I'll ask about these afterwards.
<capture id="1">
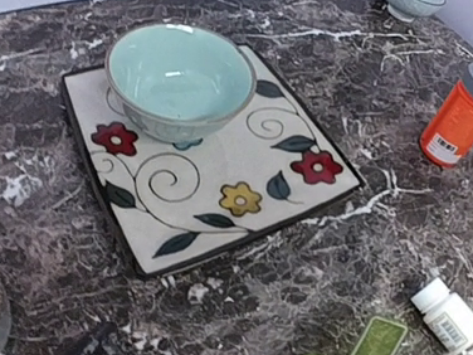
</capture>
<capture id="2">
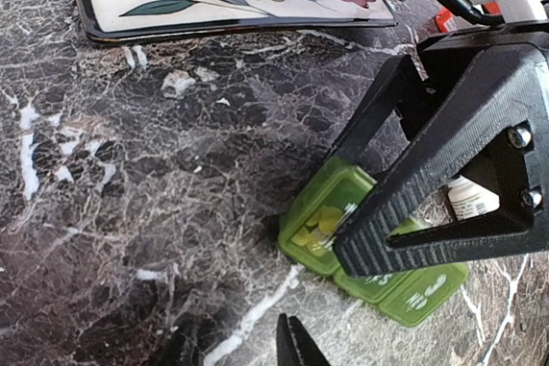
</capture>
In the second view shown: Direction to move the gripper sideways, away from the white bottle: left.
